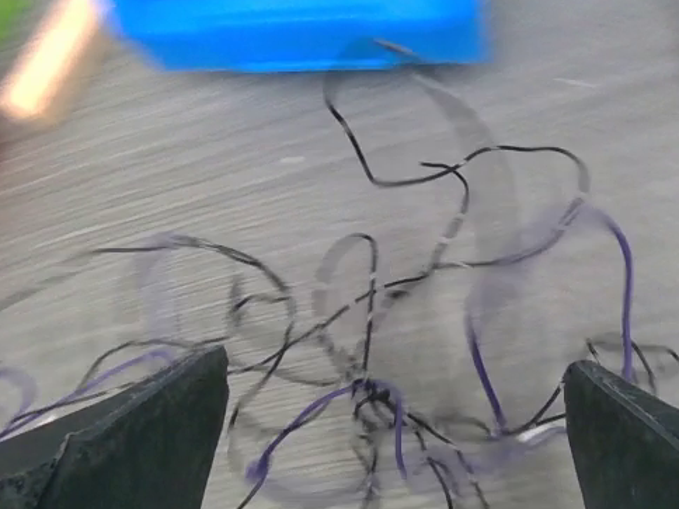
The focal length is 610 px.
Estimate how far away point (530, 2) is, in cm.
27.1
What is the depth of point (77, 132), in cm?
31.5
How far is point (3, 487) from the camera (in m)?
0.07
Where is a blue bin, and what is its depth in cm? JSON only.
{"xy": [258, 21], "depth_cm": 23.8}
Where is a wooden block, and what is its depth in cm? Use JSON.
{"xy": [48, 75], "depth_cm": 30.8}
